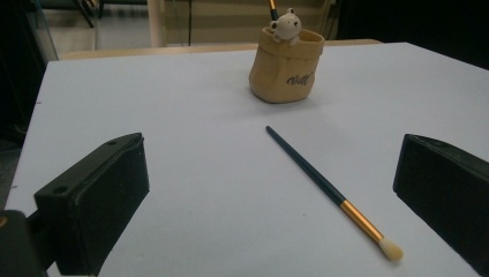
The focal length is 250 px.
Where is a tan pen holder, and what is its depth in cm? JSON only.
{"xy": [286, 62], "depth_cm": 28.2}
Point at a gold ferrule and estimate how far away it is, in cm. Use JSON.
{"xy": [347, 206], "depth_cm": 18.5}
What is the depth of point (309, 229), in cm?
17.4
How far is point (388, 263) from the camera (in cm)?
15.9
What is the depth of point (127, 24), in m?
2.995
